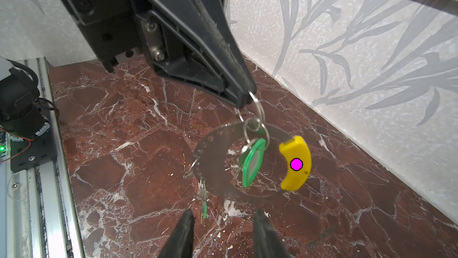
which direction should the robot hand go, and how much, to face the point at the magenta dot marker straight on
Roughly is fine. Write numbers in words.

right by two inches, up by zero inches

